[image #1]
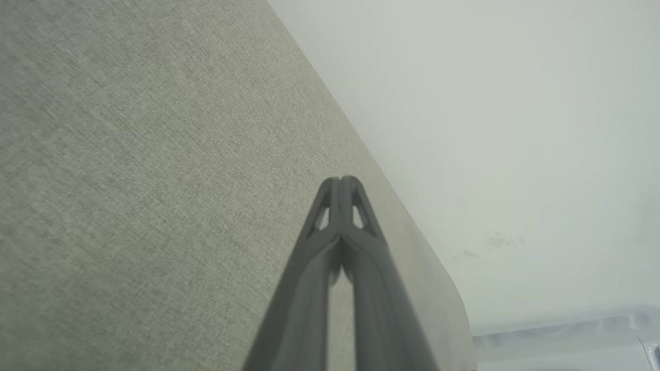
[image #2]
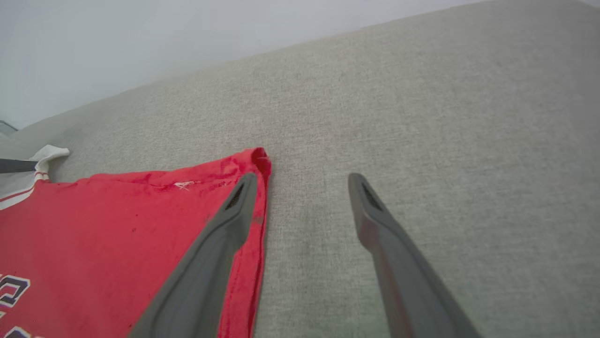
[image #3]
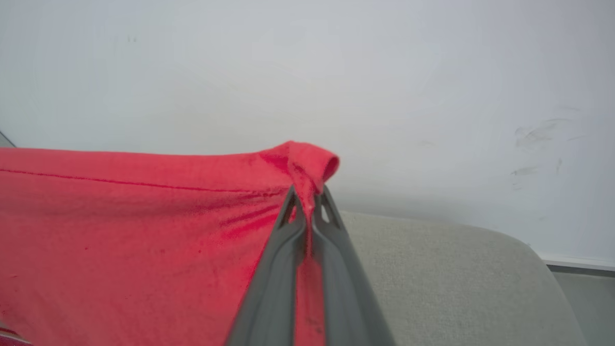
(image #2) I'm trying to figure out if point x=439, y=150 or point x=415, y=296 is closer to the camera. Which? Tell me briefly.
Point x=415, y=296.
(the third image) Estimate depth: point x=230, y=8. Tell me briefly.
It's about 39.2 cm away.
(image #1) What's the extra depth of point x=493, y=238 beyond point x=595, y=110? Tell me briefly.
Just about 26.9 cm.
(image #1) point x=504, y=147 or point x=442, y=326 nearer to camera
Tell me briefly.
Point x=442, y=326 is nearer the lens.
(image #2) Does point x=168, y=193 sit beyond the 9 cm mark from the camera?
yes
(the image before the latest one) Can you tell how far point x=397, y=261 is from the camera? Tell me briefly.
I'd say 6.5 cm.
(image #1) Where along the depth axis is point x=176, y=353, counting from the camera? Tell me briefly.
Approximately 16.6 cm.
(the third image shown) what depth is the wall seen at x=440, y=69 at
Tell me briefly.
Its depth is about 40.2 cm.
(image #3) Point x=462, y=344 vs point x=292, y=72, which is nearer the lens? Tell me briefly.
That's point x=462, y=344.
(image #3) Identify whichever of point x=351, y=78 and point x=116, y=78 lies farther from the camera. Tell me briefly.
Probably point x=116, y=78.
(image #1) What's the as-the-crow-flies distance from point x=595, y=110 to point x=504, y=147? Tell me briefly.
That's roughly 18.4 cm.
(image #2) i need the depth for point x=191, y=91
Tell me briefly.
Somewhere near 30.5 cm.
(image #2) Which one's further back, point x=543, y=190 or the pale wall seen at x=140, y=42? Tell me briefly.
The pale wall seen at x=140, y=42, I'd say.
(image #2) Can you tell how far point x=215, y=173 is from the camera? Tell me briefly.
It's roughly 18.8 cm from the lens.
